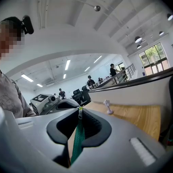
From the camera, how far is pixel [65, 59]? (in cm)
343 cm
whether pixel [127, 74] is farther from the viewer than pixel [89, 47]
yes
Which is the far one, pixel [104, 102] or pixel [69, 94]?
pixel [69, 94]
Can you tell how far pixel [42, 87] is from the camera? (in cm)
458 cm
